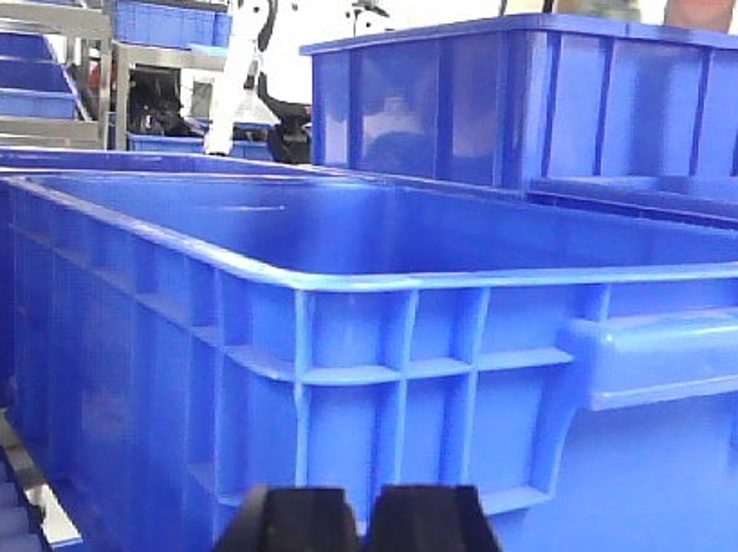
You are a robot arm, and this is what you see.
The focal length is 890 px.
As far as I can tell, the spot at pixel (701, 152) is 38.3in from the camera.
Between the spot at pixel (78, 289) and the spot at pixel (112, 394), the distance is 2.5in.
The z-distance from the camera to the spot at pixel (112, 394) is 15.5in.
In the real scene, the spot at pixel (123, 356) and the spot at pixel (616, 118) are separated by 25.9in, point to point.
The distance from the camera to the spot at pixel (123, 356) is 14.9in.
Comparing how far the spot at pixel (690, 156) and the spot at pixel (475, 231) are from the camera, the nearer is the spot at pixel (475, 231).
The camera is separated from the spot at pixel (616, 118) by 35.6in.
